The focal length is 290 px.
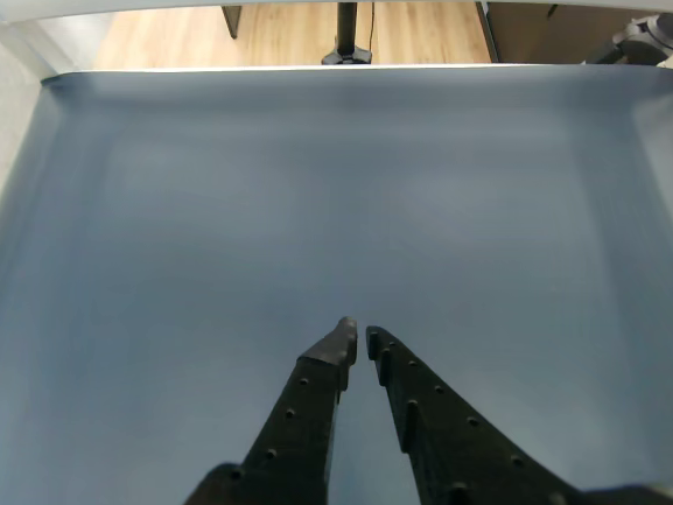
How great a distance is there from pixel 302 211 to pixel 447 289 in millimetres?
90

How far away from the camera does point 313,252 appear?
0.160 metres

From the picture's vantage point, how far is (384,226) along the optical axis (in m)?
0.164

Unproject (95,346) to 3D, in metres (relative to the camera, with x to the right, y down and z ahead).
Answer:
(-0.129, 0.050, 0.145)

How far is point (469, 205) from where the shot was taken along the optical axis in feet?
0.550

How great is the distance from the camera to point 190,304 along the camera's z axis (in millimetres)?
151

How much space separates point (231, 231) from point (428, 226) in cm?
11.2

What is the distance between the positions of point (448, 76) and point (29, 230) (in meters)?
0.277

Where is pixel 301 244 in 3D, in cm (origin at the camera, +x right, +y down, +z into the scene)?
(-2.0, -0.4, 16.1)

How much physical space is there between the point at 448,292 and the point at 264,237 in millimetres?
104

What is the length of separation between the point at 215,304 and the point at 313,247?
0.202ft

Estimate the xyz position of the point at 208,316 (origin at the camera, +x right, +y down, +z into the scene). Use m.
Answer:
(-0.069, 0.035, 0.150)

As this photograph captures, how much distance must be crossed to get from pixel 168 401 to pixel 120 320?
5.1 centimetres

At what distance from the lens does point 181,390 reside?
142mm

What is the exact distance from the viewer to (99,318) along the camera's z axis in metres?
0.148

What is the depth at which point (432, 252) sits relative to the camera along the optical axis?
161 mm

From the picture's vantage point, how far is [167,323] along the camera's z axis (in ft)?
0.488

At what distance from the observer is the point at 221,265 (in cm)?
15.7
